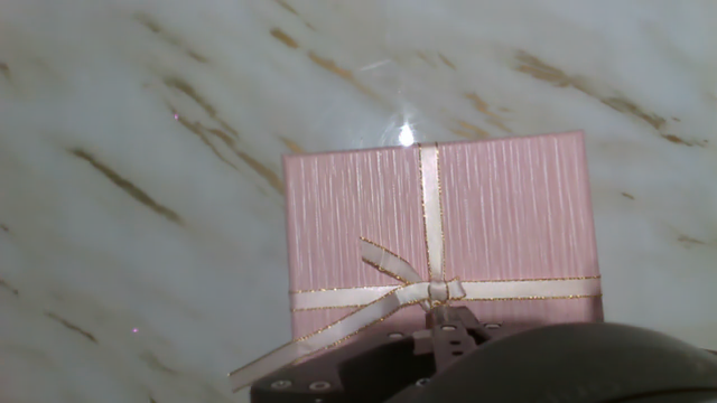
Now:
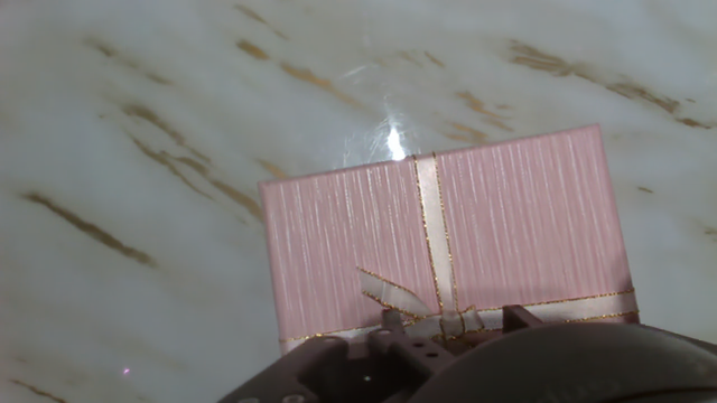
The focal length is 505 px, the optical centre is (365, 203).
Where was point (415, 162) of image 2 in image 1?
[419, 149]
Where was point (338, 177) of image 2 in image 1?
[352, 156]
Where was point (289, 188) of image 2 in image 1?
[308, 162]
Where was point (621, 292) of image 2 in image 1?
[588, 277]
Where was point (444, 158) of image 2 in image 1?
[445, 148]
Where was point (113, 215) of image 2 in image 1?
[148, 175]
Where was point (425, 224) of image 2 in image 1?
[423, 203]
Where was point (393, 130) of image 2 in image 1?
[406, 122]
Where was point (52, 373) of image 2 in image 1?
[81, 310]
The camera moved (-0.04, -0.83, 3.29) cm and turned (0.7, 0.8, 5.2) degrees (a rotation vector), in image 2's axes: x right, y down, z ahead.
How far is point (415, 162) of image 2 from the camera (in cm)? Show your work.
Match in image 1: (419, 149)
Lens distortion: small
Without the rotation = (419, 149) rotated by (-0.7, -0.8, -5.2) degrees = (407, 151)
Disparity in y = 151 - 162 = -11 px
Pixels from centre = 151 - 203 = -52 px
Depth = (focal length · move down - pixels from centre · move ahead) / disparity = (505 · (-0.83) - (-52) · 3.29) / (-11) = (-419.15 - (-171.08)) / (-11) = -248.07 / (-11) = 22.6 cm
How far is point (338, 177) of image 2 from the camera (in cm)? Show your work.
Match in image 1: (352, 156)
Lens distortion: small
Without the rotation = (352, 156) rotated by (-0.7, -0.8, -5.2) degrees = (341, 164)
Disparity in y = 164 - 177 = -13 px
Pixels from centre = 164 - 203 = -39 px
Depth = (focal length · move down - pixels from centre · move ahead) / disparity = (505 · (-0.83) - (-39) · 3.29) / (-13) = (-419.15 - (-128.31)) / (-13) = -290.84 / (-13) = 22.4 cm
